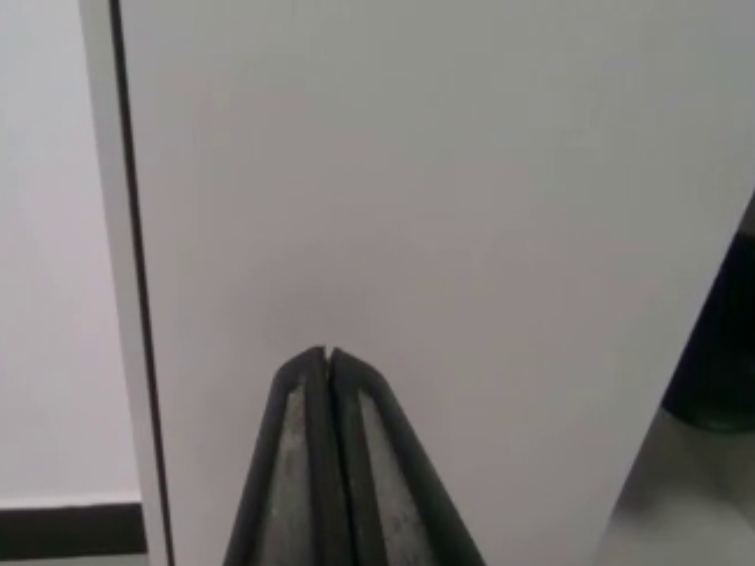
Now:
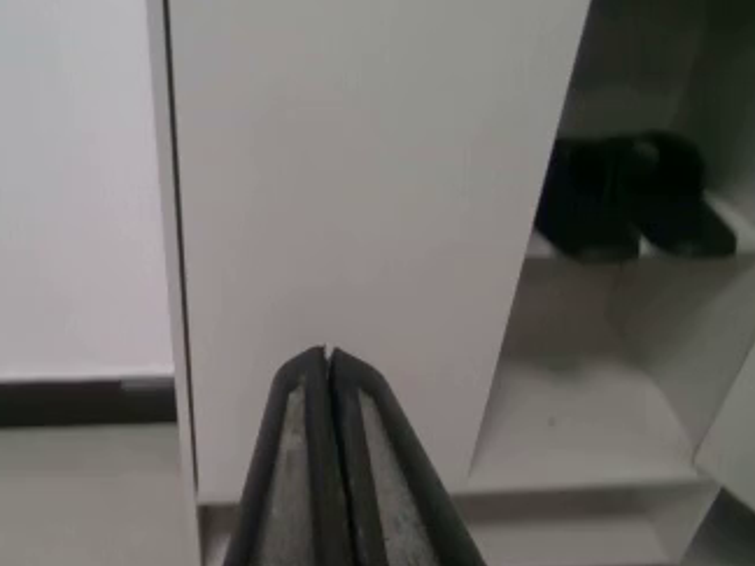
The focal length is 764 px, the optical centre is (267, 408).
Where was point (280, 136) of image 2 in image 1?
[293, 314]
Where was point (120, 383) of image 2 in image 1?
[91, 512]
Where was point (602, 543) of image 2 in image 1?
out of view
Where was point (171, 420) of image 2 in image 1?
[155, 551]
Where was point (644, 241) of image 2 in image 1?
out of view
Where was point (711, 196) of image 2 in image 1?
out of view
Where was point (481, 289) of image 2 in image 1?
[571, 487]
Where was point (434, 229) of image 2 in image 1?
[513, 420]
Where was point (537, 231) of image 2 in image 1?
hidden
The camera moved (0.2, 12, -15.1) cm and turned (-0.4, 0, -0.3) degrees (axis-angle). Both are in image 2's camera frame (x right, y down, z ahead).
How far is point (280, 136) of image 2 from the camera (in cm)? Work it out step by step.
In image 1: (293, 314)
Lens distortion: small
Corrected for the turn = (293, 314) rotated by (0.4, 0, 0.3) degrees = (294, 309)
Shift in y = 309 - 136 = 173 px
Pixels from centre = 309 - 408 = -99 px
Depth = (focal length * move down - pixels from centre * move ahead) / shift = (764 * 12 - (-99) * (-15.1)) / 173 = (9168 - 1494.9) / 173 = 7673.1 / 173 = 44.4 cm
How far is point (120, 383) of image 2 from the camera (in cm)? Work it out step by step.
In image 1: (91, 512)
Lens distortion: small
Corrected for the turn = (91, 512) rotated by (0.4, 0, 0.3) degrees = (91, 506)
Shift in y = 506 - 383 = 123 px
Pixels from centre = 506 - 408 = 98 px
Depth = (focal length * move down - pixels from centre * move ahead) / shift = (764 * 12 - 98 * (-15.1)) / 123 = (9168 - (-1479.8)) / 123 = 10647.8 / 123 = 86.6 cm
